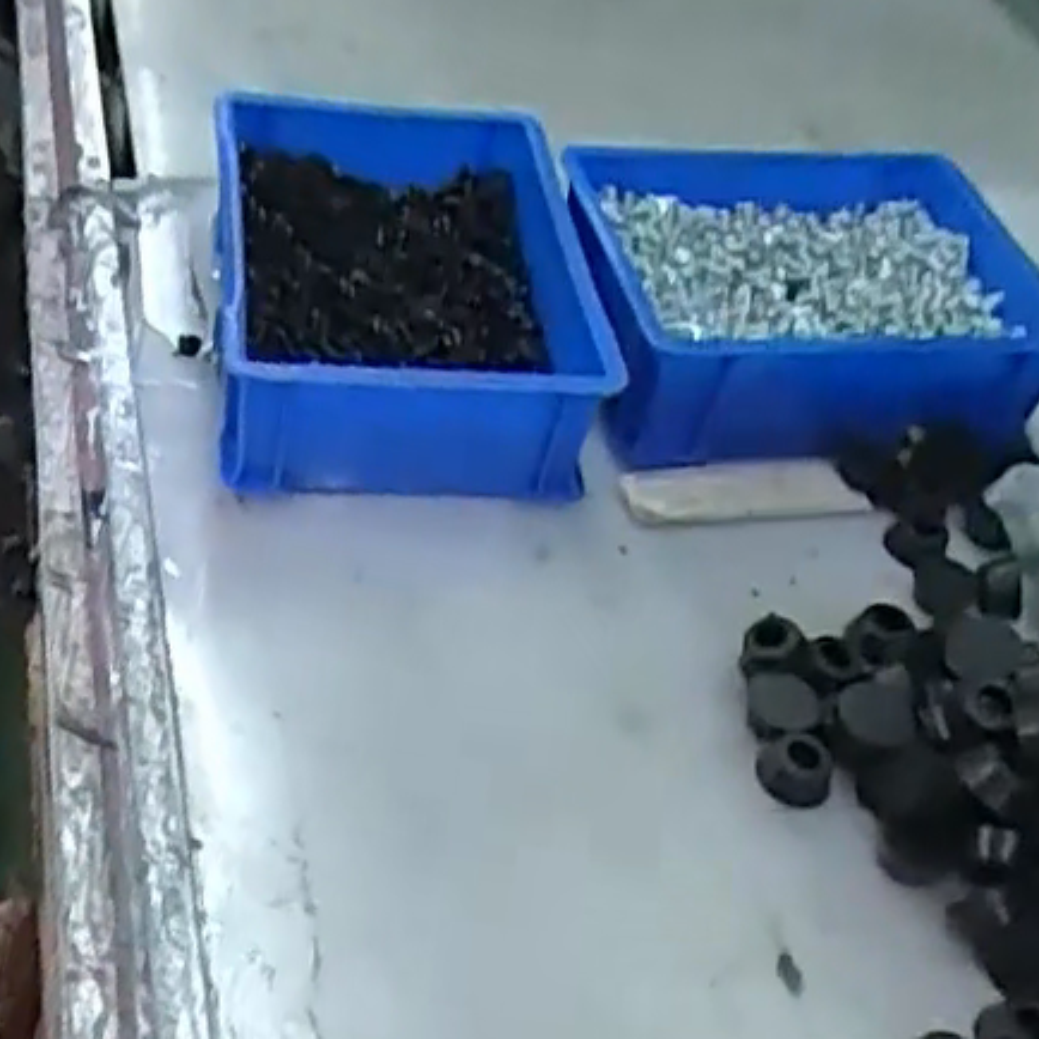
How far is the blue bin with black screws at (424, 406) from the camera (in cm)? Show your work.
Edges: (217, 357), (623, 360)
Real size ≈ 17.2 cm
Apparent size = √((623 − 217)² + (360 − 357)²) = 406 px
Focal length ≈ 1430 px
Distance from the camera = focal length × real size / apparent size = 1430 × 17.2 / 406 = 60.6 cm
